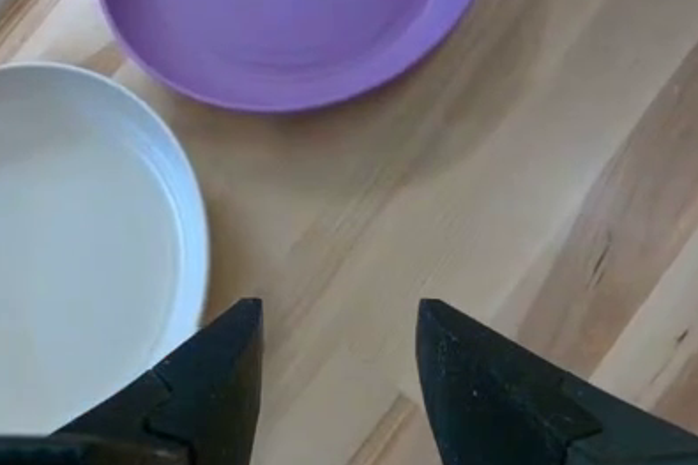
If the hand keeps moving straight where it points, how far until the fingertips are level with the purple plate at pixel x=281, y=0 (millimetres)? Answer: Around 214 mm
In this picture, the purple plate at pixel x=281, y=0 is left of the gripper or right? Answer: Left
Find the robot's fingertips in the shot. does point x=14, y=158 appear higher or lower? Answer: Higher
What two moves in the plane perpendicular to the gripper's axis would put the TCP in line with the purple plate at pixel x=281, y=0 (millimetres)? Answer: 18 mm left, 64 mm up
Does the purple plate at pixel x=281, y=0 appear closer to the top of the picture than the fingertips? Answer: Yes
